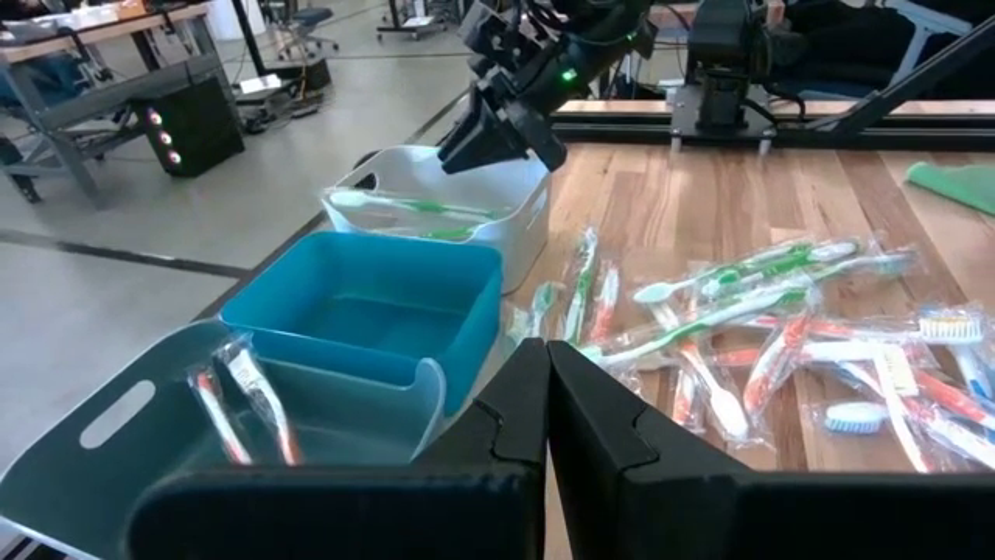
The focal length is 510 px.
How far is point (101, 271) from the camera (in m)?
2.524
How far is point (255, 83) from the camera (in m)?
4.514
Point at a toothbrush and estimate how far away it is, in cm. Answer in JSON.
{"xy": [588, 243], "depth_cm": 50.2}
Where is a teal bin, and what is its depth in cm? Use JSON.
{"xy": [364, 304], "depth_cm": 47.5}
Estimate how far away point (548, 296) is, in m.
0.441
